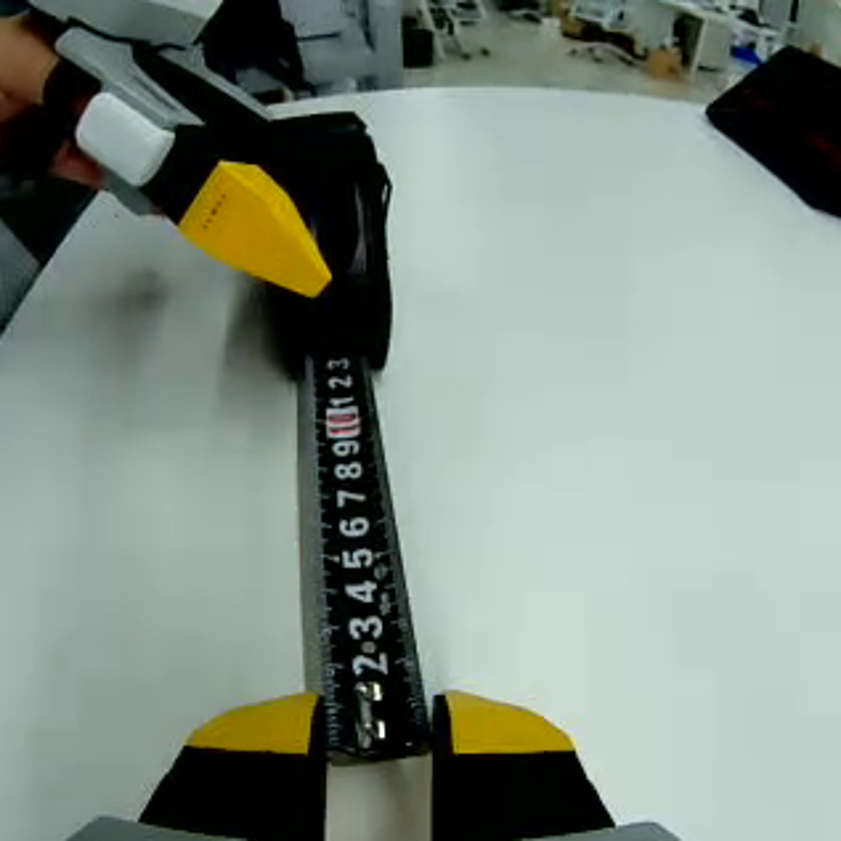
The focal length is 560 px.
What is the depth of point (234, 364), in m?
0.22
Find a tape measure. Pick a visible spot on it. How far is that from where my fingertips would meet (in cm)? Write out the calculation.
Where the fingertips would meet: pixel (398, 671), depth ~ 12.5 cm
Tape measure: pixel (364, 675), depth ~ 11.6 cm
Forward = object depth - fingertip depth = 11.6 - 12.5 = -0.9 cm
Right of the fingertips ~ -0.8 cm
Down from the fingertips ~ -0.4 cm
Distance = sqrt(forward**2 + right**2 + down**2) = sqrt((-0.9)**2 + (-0.8)**2 + (-0.4)**2) = 1.3 cm
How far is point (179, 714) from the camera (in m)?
0.13
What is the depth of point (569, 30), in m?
3.34
